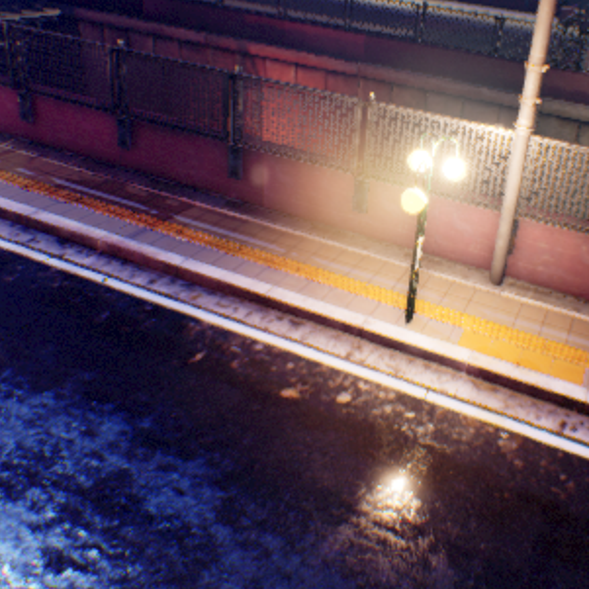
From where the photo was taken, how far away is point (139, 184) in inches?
443

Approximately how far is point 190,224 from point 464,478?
227 inches

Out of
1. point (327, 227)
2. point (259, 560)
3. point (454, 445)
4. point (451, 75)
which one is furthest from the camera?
point (451, 75)

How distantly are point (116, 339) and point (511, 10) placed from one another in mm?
36373

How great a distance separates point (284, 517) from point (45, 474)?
2176 millimetres

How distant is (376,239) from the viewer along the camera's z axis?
969 centimetres

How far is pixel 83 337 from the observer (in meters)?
8.08

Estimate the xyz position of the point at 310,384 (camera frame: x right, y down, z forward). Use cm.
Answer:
(23, 94, 737)

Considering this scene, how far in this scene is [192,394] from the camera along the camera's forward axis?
7267 millimetres

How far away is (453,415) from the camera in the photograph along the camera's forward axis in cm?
693

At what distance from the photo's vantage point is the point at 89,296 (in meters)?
8.79

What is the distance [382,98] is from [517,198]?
41.9ft

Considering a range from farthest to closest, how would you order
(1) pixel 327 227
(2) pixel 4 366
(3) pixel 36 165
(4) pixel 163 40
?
1. (4) pixel 163 40
2. (3) pixel 36 165
3. (1) pixel 327 227
4. (2) pixel 4 366

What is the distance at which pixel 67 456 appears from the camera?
21.7 feet

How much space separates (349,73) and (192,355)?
47.6ft

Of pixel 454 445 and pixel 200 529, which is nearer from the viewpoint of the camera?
pixel 200 529

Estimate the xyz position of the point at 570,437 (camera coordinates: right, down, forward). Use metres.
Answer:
(2.96, 1.50, 6.64)

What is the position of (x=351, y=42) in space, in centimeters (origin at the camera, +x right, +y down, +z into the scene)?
(182, -830, 1946)

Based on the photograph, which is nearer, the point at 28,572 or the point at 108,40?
the point at 28,572

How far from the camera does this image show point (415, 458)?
6.47 m

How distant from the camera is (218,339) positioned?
8.05 meters

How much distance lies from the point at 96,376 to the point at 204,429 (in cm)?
147

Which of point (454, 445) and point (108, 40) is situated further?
point (108, 40)
